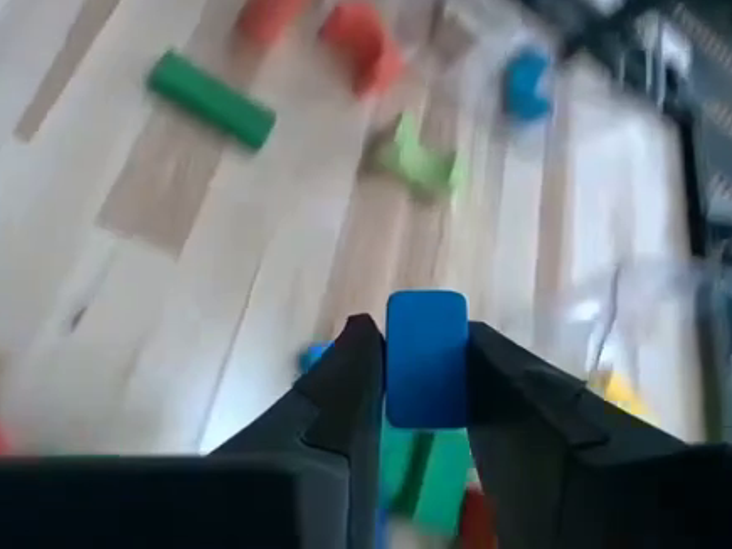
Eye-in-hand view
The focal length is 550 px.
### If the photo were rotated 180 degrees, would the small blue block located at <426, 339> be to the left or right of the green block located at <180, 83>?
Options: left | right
left

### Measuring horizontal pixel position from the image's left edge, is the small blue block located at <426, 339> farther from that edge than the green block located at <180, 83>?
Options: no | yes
yes

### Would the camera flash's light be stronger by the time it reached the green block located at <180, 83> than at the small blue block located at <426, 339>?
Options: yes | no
no

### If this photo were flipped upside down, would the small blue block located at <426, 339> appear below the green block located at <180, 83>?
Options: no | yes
no

